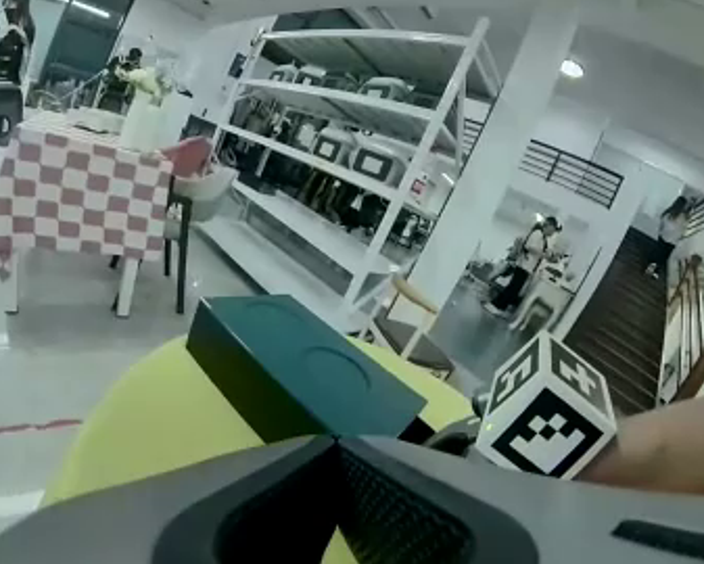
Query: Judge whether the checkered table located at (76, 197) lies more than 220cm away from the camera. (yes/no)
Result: no
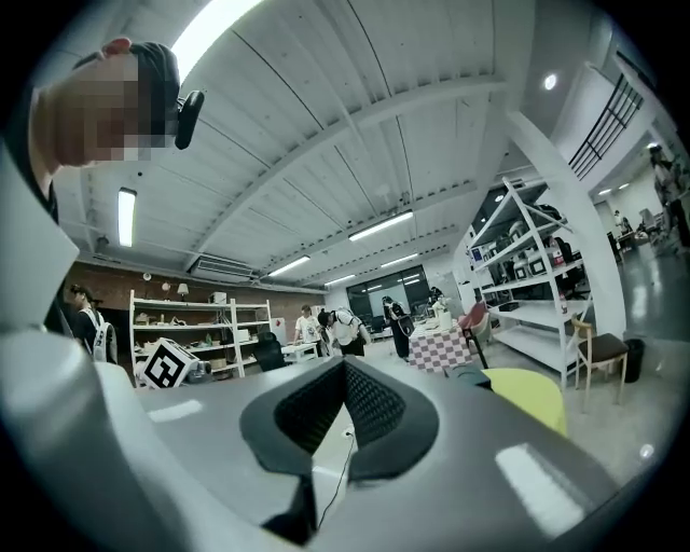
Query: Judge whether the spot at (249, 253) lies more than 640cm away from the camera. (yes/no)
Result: no
